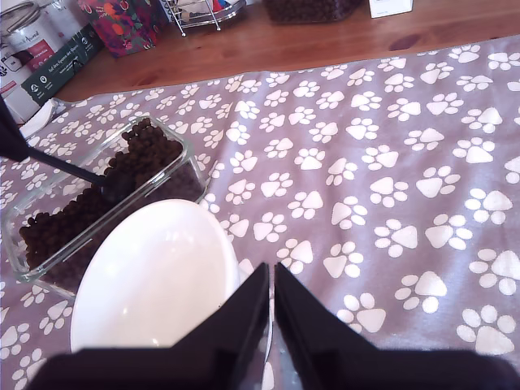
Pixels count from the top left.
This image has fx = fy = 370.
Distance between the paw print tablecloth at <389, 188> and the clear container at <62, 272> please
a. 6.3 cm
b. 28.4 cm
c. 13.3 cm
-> b. 28.4 cm
